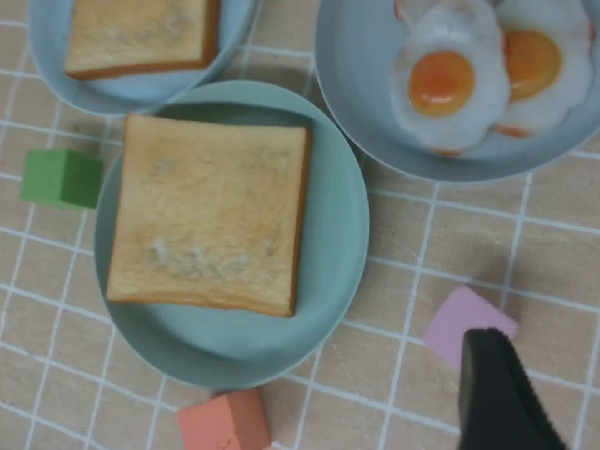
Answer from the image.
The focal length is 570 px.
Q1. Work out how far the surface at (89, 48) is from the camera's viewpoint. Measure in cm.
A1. ~41.4 centimetres.

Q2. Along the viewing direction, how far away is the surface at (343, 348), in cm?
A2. ~33.0 centimetres.

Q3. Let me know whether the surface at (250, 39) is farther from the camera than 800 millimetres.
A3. Nope.

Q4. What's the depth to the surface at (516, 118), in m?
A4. ~0.305 metres.

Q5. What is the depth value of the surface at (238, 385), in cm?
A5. ~33.1 centimetres.

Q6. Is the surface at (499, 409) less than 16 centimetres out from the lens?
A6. Yep.

